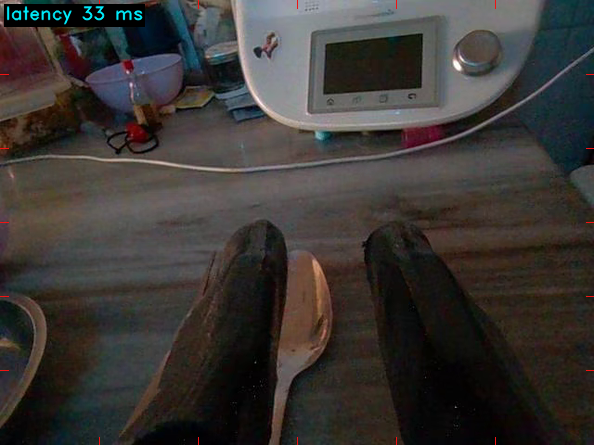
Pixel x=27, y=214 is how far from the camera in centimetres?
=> The photo places pixel x=27, y=214 at a depth of 34.3 centimetres.
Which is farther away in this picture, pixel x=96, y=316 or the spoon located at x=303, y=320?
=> Of pixel x=96, y=316 and the spoon located at x=303, y=320, the one farther from the camera is pixel x=96, y=316.
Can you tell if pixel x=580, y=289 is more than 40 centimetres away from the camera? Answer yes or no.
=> no
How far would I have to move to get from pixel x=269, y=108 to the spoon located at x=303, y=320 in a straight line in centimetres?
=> The segment joining pixel x=269, y=108 and the spoon located at x=303, y=320 has a length of 23.8 centimetres.
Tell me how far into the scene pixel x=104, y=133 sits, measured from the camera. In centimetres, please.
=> Measured from the camera, pixel x=104, y=133 is 49.5 centimetres away.
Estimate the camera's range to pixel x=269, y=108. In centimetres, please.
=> From the look of it, pixel x=269, y=108 is 36.1 centimetres from the camera.
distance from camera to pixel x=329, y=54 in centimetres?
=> Pixel x=329, y=54 appears at a camera distance of 34.6 centimetres.
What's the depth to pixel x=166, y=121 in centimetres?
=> The scene depth at pixel x=166, y=121 is 49.7 centimetres.
